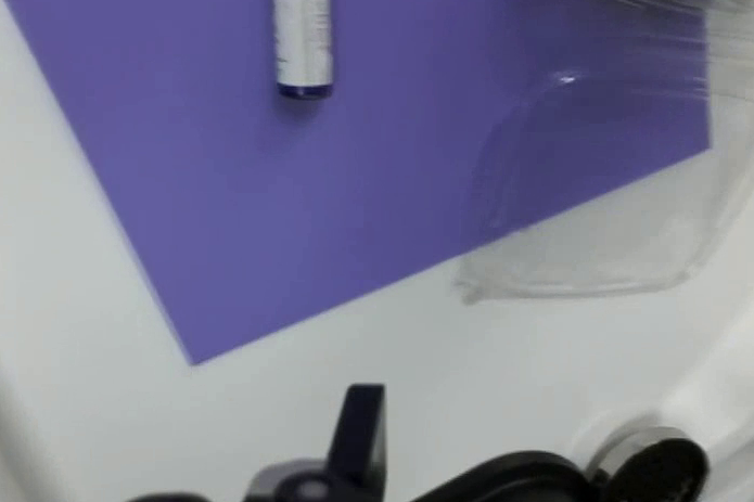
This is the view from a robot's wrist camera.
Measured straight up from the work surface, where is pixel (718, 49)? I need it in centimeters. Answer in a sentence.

Relative to the work surface, the height of pixel (718, 49) is 0.0 centimeters.

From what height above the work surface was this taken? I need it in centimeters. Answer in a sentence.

The lens's height over the work surface is 38.4 centimeters.

